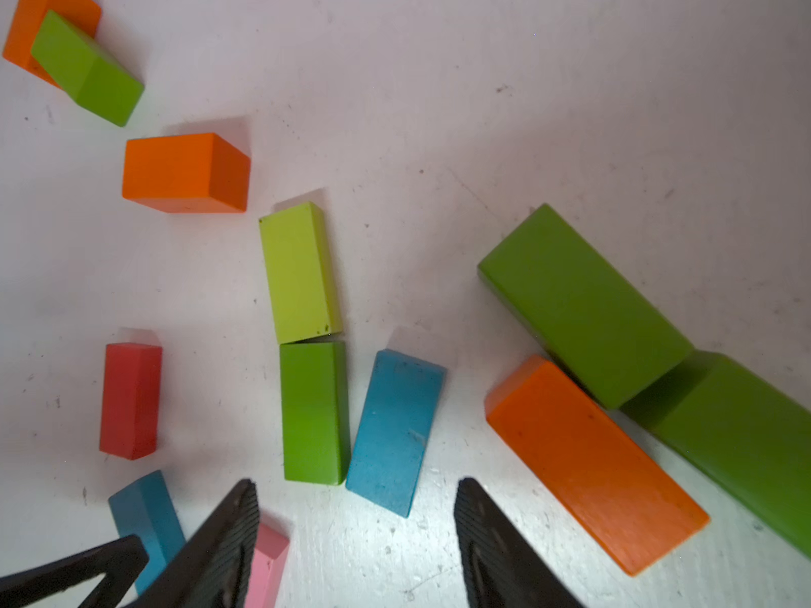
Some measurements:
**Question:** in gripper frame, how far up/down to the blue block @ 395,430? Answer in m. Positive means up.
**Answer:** -0.023

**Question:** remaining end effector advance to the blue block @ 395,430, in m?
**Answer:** 0.046

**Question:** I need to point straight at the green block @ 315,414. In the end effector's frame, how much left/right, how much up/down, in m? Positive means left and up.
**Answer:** (0.022, -0.025)

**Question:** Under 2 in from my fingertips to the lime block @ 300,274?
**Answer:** No.

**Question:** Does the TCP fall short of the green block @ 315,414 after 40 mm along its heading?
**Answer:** Yes.

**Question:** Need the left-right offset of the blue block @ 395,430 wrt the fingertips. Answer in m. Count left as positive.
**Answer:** -0.014

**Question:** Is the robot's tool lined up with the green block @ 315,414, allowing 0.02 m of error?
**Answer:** No.

